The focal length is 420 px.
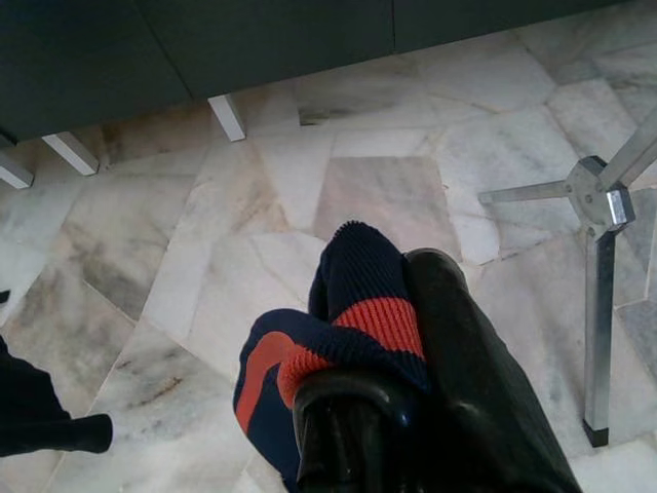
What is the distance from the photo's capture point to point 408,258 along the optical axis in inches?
3.12

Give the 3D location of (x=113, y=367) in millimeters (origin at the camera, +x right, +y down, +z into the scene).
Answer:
(-422, 247, 803)

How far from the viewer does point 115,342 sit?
82.7cm

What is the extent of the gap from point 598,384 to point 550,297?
19.6cm

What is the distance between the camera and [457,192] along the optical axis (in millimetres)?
839

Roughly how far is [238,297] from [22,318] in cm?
49.9

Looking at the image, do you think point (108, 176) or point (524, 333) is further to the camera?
point (108, 176)

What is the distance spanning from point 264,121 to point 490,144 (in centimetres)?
53.8

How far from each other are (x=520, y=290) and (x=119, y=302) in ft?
2.614

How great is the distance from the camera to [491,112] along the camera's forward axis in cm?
91.3

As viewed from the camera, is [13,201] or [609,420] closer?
[609,420]

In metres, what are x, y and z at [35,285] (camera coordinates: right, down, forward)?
(-0.668, 0.100, 0.933)

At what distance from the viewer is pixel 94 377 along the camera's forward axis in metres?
0.801

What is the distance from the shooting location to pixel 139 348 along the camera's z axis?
811mm

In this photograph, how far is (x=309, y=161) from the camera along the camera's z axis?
945 mm

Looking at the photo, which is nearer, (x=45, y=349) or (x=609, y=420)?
(x=609, y=420)

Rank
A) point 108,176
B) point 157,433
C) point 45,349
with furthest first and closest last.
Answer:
point 108,176
point 45,349
point 157,433

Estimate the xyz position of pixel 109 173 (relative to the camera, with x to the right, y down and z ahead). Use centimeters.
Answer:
(-56.4, -17.4, 105.4)

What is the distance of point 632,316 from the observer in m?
0.674

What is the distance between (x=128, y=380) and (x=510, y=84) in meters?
1.023

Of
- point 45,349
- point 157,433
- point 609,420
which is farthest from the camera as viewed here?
point 45,349

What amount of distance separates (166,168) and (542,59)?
3.064ft

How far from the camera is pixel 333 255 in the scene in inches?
3.09
